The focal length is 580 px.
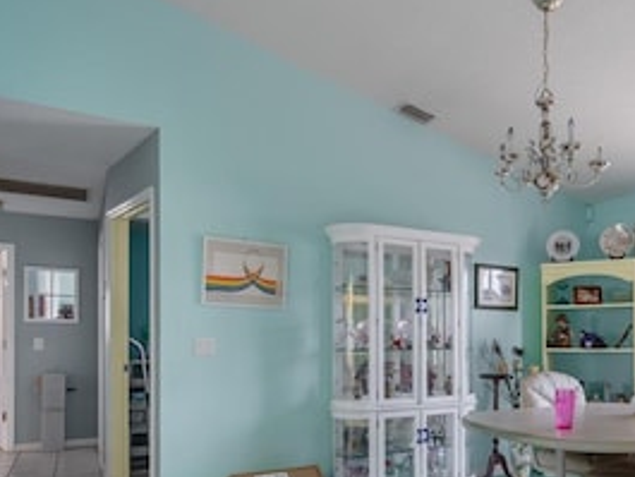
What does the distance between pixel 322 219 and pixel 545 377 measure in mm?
1863

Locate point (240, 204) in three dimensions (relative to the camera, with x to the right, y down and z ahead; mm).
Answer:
(-442, -186, 3924)

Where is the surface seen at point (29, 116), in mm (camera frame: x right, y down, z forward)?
(-1553, -645, 3693)

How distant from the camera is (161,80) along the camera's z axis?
3.81 m

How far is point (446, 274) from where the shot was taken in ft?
13.6

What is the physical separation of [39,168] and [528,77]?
12.1 ft

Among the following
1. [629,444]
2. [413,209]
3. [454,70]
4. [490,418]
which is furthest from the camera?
[413,209]

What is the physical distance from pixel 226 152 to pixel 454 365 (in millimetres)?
2119

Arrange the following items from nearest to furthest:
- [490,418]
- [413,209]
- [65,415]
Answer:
[490,418] < [413,209] < [65,415]

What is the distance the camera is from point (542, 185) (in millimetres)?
2667

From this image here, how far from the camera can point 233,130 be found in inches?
156

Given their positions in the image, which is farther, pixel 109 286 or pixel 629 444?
pixel 109 286

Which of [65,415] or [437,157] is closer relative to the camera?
[437,157]

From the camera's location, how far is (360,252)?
4036 millimetres

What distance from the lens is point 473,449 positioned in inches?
168

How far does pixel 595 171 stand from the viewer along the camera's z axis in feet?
8.58

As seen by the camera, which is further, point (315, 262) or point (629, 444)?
point (315, 262)

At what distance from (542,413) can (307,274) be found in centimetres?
184

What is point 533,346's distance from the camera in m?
4.71

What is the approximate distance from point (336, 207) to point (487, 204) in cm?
135

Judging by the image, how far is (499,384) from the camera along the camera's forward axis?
4.43 m

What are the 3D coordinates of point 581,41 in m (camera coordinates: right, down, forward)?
(1.40, -1.01, 2.96)

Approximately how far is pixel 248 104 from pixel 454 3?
1.54 m
